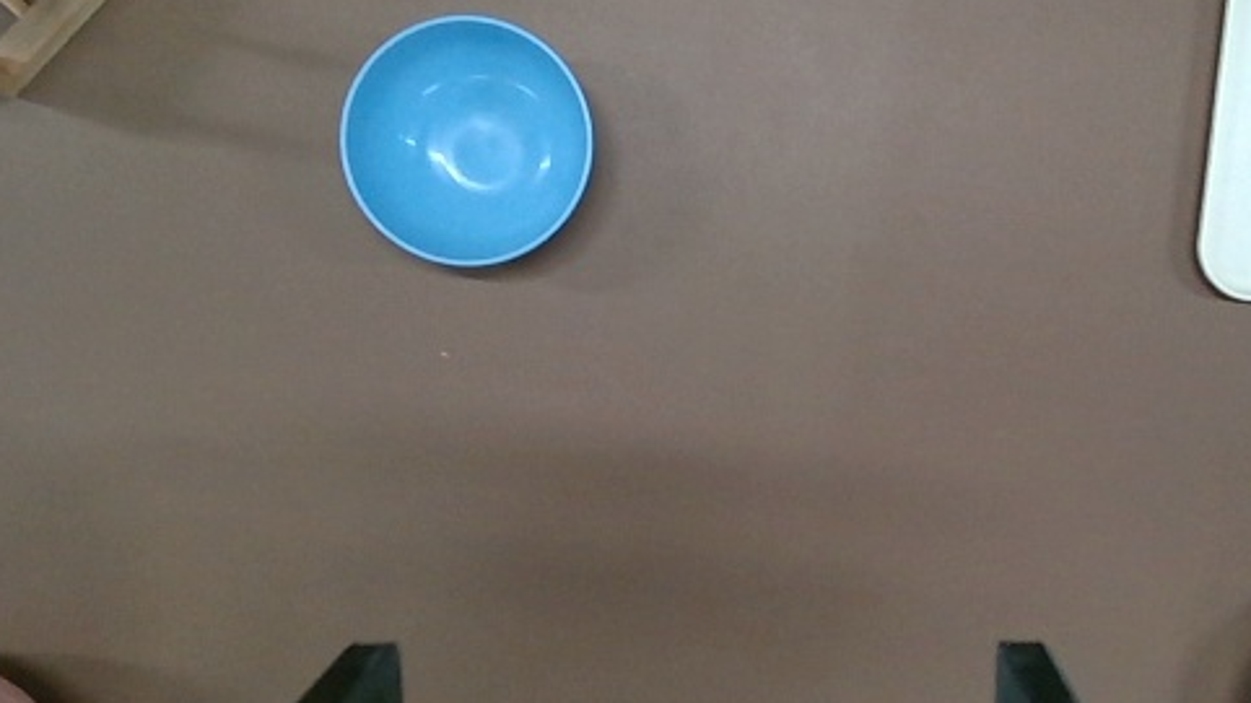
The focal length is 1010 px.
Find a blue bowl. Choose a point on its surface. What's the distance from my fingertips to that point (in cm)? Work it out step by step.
Where the fingertips would meet: pixel (703, 664), depth ≈ 16.4 cm
Blue bowl: pixel (465, 118), depth ≈ 57.3 cm
Ahead = object depth - fingertip depth = 57.3 - 16.4 = 40.9 cm
Right of the fingertips ≈ -16.1 cm
Down from the fingertips ≈ -15.7 cm
Straight-line distance = √(ahead² + right² + down²) = √(40.9² + (-16.1)² + (-15.7)²) = 46.7 cm
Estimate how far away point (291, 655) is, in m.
0.60
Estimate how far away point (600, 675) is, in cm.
61.1
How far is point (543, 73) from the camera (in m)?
0.56
